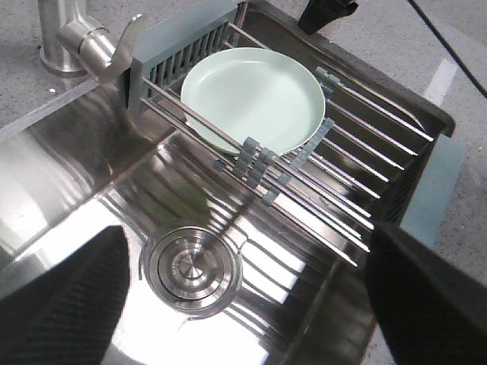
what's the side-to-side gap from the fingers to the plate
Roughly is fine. About 17 mm to the right, I think.
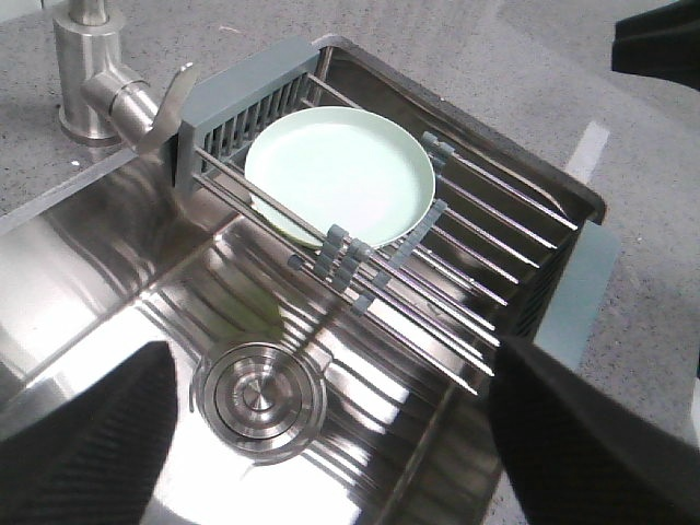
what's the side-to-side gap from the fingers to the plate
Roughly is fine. About 19 mm to the right, I think.
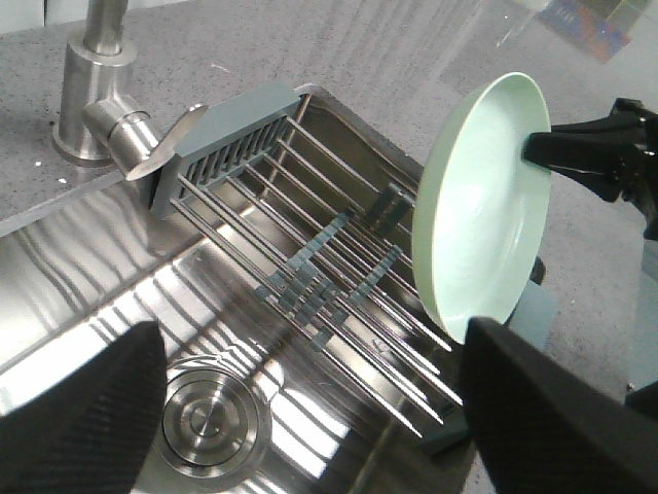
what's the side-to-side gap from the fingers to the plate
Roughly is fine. About 131 mm to the right, I think.
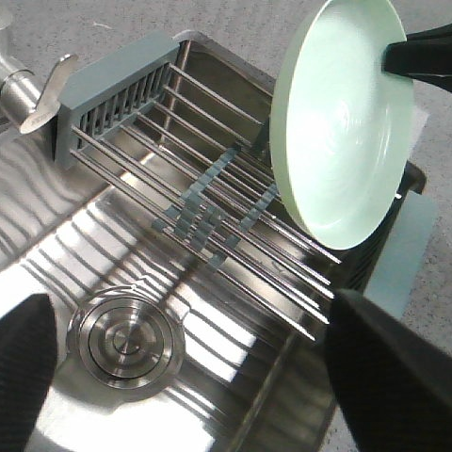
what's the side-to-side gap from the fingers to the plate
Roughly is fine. About 125 mm to the right, I think.
